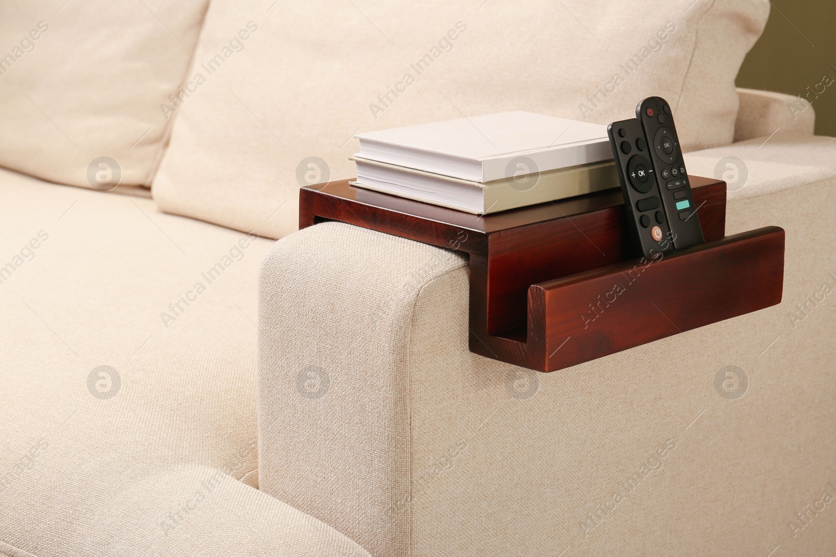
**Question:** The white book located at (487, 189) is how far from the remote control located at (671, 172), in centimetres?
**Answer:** 17.1 centimetres

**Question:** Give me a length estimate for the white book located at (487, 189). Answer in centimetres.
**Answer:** 21.8 centimetres

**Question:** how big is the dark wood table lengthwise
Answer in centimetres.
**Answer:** 38.9 centimetres

